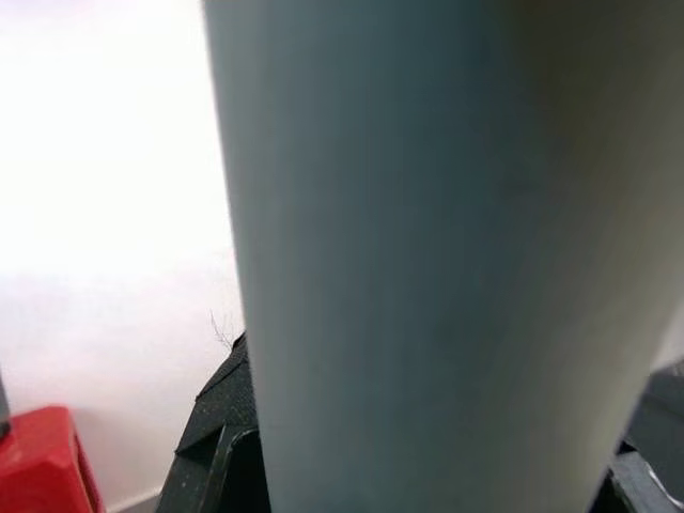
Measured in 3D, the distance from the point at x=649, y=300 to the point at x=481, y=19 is 3.6 centimeters.
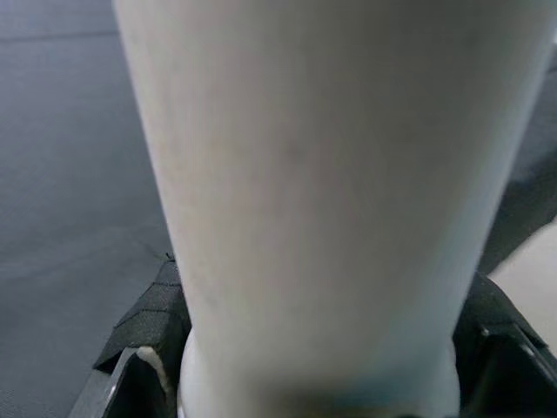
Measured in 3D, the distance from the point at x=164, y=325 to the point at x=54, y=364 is 8.9 centimeters.
